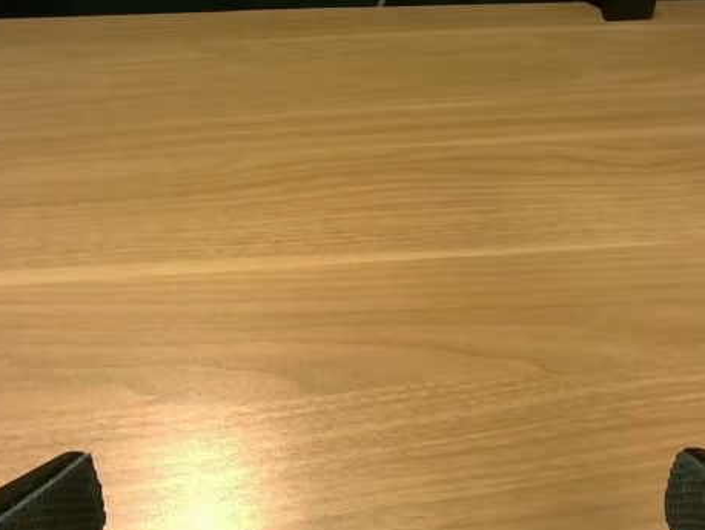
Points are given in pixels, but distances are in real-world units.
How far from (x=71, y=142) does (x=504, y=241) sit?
11.30 inches

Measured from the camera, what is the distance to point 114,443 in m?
0.236

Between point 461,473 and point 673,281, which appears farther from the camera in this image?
point 673,281

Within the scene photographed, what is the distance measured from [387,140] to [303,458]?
232 mm

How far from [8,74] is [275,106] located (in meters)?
0.221

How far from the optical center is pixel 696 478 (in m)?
0.072

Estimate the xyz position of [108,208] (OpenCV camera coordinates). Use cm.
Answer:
(-13.9, -3.2, 34.9)

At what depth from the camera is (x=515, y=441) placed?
0.754 feet

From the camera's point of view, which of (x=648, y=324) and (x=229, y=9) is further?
(x=229, y=9)

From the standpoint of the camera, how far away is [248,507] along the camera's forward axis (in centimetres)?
21.4

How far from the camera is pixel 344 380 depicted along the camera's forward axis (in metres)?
0.255

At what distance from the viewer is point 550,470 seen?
0.220m

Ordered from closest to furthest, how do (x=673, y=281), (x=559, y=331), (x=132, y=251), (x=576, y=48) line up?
1. (x=559, y=331)
2. (x=673, y=281)
3. (x=132, y=251)
4. (x=576, y=48)

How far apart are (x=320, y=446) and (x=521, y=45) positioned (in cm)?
40.2

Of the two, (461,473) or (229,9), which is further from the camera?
(229,9)

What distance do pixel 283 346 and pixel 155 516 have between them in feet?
0.284

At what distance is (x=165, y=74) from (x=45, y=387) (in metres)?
0.295

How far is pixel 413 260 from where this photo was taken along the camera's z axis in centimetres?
30.9

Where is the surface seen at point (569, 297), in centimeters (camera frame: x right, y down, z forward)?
(10.5, 1.6, 28.7)

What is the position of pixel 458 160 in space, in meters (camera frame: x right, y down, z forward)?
(0.067, -0.065, 0.376)

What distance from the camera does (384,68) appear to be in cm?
47.4

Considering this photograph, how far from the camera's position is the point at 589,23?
53.6 cm

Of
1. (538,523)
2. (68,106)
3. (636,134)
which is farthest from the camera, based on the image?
(68,106)
